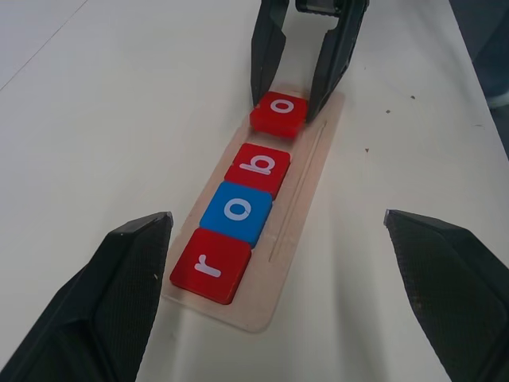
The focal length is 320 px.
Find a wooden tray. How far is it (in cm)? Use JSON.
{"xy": [250, 312], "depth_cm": 14.3}
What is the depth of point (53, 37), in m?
0.292
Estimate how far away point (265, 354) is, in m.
0.134
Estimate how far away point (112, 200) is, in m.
0.182
